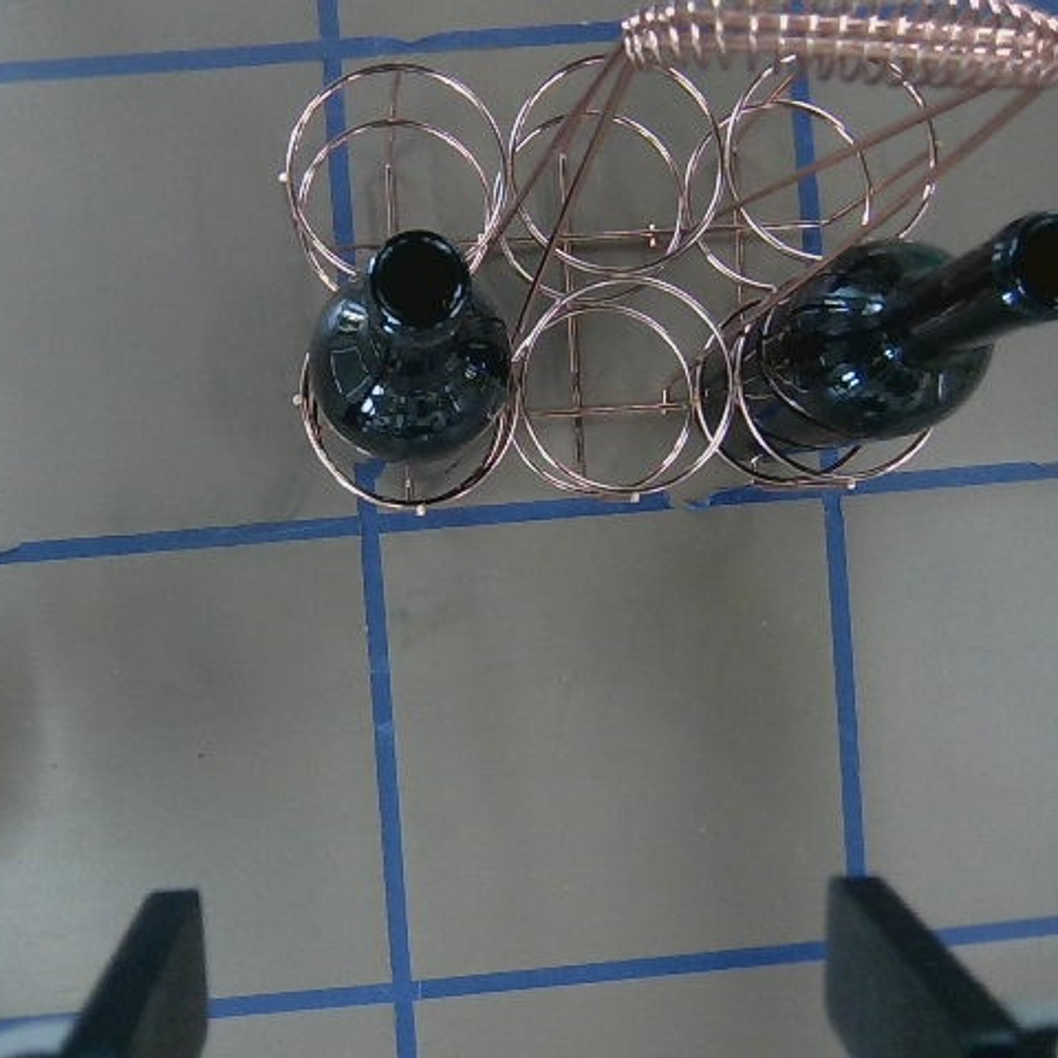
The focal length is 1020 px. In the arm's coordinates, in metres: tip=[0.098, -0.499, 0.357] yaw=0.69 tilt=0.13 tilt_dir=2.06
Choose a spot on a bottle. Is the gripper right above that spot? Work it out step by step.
Bottle: pixel (411, 351)
Going straight down, the gripper lands at: (441, 669)
Offset right in the image ~ -0.014 m
Offset up in the image ~ 0.113 m
Image right, in the arm's axes = (cos(yaw), sin(yaw)) = (cos(0.69), sin(0.69)) = (0.771, 0.637)
Image up, in the arm's axes = (-sin(yaw), cos(yaw)) = (-0.637, 0.771)
Move = offset right * image right + offset up * image up = -0.014 * (0.771, 0.637) + 0.113 * (-0.637, 0.771) = (-0.083, 0.078) m
Target = tip + move = (0.098, -0.499) + (-0.083, 0.078) = (0.015, -0.421) m
Length of the move = sqrt((-0.083)**2 + 0.078**2) = 0.114 m
Lined up (within 0.02 m)? 0.114 >= 0.02, so no
